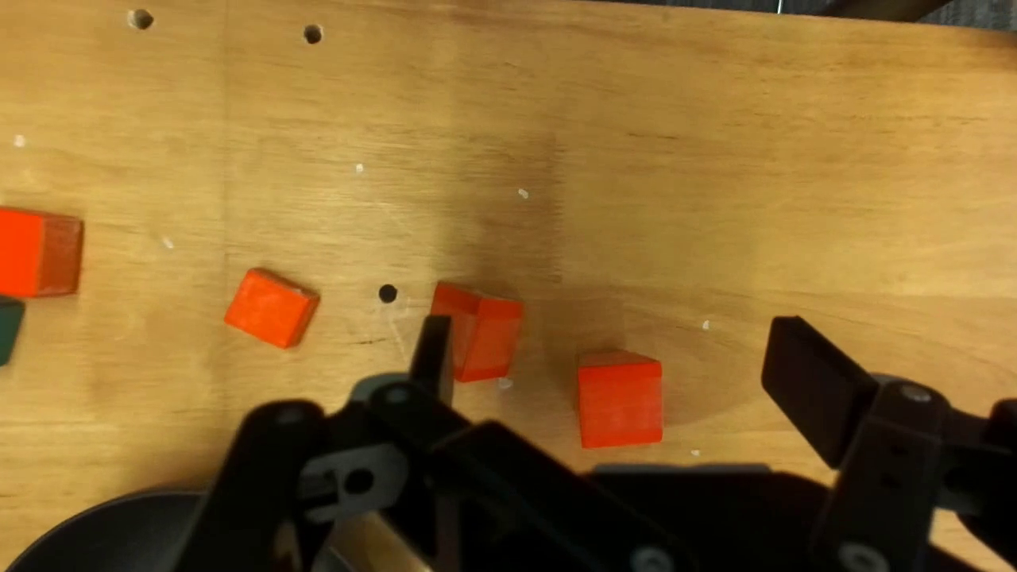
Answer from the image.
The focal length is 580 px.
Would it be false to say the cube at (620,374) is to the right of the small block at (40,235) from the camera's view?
no
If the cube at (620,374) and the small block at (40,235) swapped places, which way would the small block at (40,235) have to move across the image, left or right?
right
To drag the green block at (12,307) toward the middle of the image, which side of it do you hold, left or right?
right
